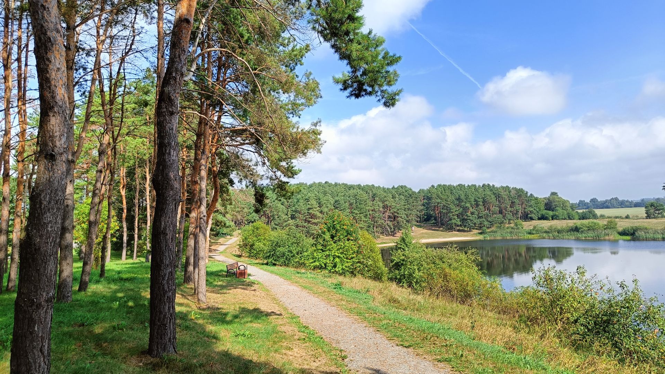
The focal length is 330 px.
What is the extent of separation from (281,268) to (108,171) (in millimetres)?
12344

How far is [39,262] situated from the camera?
336 cm

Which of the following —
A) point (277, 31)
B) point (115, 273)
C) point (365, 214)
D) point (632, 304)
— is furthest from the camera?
point (365, 214)

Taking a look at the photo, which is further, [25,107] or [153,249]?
[25,107]

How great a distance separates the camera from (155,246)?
512 centimetres

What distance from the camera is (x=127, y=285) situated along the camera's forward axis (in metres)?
10.6

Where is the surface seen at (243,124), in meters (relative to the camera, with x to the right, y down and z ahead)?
(-2.05, -1.44, 7.67)

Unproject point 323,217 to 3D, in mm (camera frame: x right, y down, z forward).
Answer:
(-1666, 5500, 60500)

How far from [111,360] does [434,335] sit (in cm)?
591

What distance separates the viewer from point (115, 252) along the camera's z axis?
113 ft

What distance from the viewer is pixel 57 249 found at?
3533 mm

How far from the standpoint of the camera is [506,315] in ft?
42.0

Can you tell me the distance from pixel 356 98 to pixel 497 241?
7479cm

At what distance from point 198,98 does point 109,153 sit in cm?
692

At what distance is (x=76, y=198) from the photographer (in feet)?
79.2

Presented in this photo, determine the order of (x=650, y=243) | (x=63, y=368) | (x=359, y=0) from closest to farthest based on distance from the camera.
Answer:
(x=63, y=368), (x=359, y=0), (x=650, y=243)

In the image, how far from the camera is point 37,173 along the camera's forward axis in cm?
323

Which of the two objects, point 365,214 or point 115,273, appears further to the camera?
point 365,214

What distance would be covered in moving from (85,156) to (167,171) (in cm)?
2102

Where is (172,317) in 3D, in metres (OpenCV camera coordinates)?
(-2.44, 1.98, 5.09)

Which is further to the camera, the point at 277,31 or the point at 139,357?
the point at 277,31

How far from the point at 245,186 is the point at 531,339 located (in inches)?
408

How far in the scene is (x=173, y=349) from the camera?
5066 millimetres
